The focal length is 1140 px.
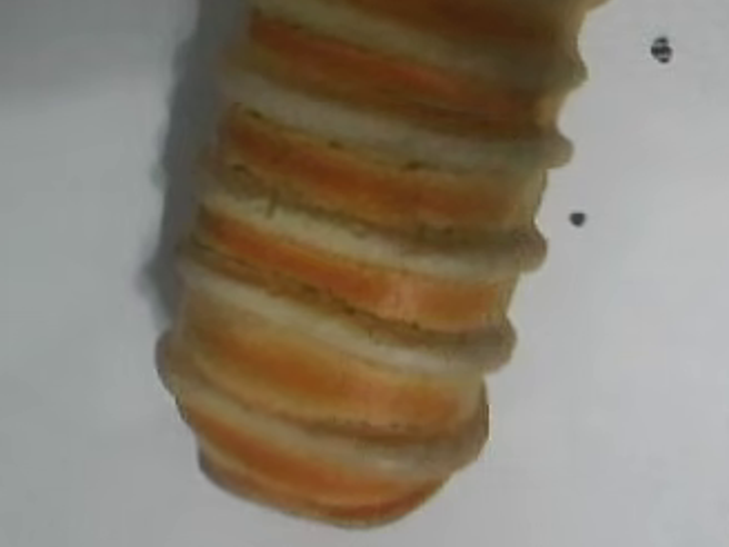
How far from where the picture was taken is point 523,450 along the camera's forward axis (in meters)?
0.21

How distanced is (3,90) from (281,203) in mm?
63

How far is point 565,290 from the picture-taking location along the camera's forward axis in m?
0.20

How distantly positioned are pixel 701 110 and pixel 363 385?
0.08 metres

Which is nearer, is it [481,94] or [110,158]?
[481,94]

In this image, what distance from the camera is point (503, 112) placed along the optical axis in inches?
6.18

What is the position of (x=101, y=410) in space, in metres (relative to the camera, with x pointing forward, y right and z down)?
(0.204, -0.047, 0.024)

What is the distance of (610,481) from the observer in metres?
0.21

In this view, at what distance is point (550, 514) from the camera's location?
0.21 m

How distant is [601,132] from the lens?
0.633ft

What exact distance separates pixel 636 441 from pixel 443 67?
0.09 metres

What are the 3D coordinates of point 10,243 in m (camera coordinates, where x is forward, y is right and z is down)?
(0.197, -0.061, -0.005)

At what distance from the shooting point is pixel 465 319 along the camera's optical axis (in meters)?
0.17

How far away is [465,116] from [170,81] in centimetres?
5.9

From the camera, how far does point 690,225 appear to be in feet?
0.65

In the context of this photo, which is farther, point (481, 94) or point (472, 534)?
point (472, 534)

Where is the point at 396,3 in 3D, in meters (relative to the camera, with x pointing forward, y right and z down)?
(0.152, 0.004, -0.037)

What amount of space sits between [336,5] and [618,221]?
0.231 feet

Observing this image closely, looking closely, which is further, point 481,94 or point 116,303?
point 116,303

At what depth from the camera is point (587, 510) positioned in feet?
0.69

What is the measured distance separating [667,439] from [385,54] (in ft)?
0.31
